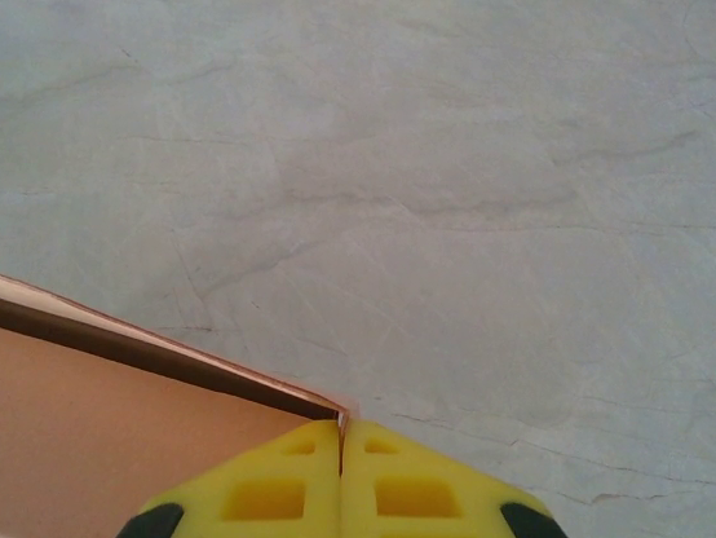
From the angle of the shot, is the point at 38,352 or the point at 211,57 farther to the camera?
the point at 211,57

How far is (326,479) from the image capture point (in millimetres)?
71

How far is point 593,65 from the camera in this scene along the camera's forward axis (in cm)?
33.1

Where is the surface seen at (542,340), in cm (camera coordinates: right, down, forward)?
(8.3, 3.2, 23.3)

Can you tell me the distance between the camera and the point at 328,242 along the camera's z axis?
25.1cm

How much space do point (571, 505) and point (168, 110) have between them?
279mm

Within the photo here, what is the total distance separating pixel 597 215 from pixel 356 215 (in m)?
0.13

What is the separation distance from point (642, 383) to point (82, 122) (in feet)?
1.04

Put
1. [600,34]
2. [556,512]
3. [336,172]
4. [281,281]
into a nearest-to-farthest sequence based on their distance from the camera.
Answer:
1. [556,512]
2. [281,281]
3. [336,172]
4. [600,34]

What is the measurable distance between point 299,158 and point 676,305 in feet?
0.66

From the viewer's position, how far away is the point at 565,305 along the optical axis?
0.797 ft

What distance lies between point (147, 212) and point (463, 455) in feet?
0.61

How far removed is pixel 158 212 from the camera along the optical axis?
0.25 m

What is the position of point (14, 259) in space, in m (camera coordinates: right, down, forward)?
(-0.165, -0.005, 0.234)

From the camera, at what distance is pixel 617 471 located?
20.8 centimetres

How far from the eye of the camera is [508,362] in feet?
0.74

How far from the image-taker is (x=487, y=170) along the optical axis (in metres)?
0.28

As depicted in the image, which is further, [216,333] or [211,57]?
[211,57]

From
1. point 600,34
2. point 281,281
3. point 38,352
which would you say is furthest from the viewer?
point 600,34

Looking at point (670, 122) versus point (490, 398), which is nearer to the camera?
point (490, 398)

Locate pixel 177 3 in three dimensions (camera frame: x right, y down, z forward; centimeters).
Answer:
(-12.4, -18.3, 33.7)

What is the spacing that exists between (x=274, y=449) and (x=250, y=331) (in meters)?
0.15

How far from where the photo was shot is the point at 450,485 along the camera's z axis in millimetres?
70
